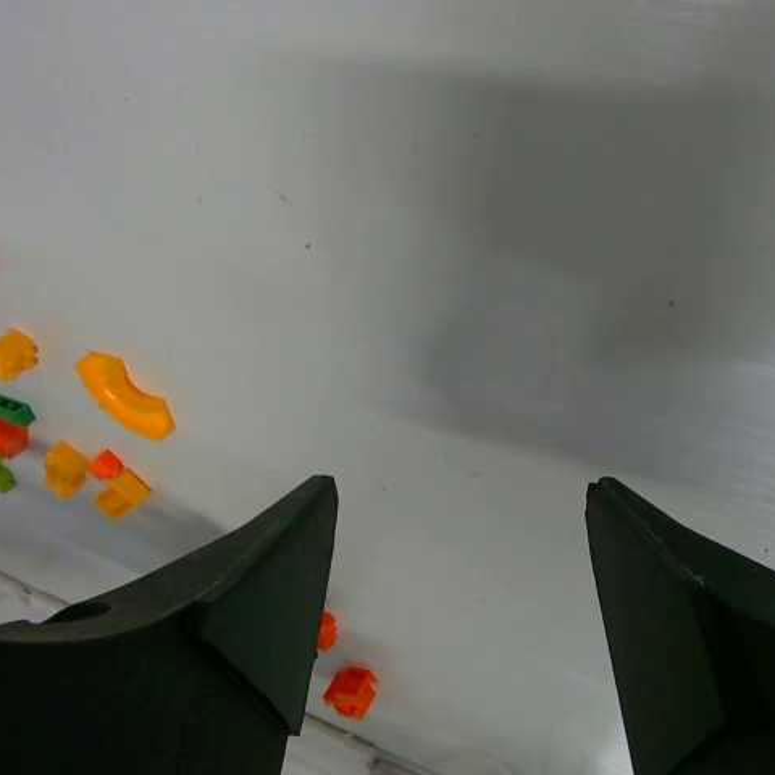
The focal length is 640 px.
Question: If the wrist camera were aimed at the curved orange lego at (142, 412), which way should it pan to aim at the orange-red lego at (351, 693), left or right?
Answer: Right.

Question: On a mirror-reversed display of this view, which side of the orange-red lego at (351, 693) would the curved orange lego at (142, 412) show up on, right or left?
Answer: Right.

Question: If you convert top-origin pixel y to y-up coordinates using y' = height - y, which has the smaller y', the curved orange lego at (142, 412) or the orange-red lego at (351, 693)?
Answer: The orange-red lego.

